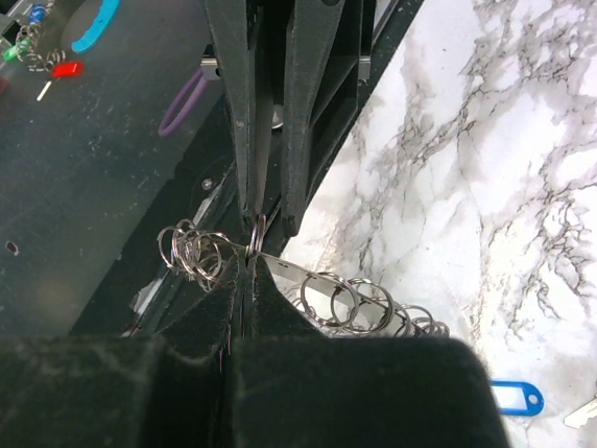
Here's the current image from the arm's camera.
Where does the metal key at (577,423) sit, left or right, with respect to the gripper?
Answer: Right.
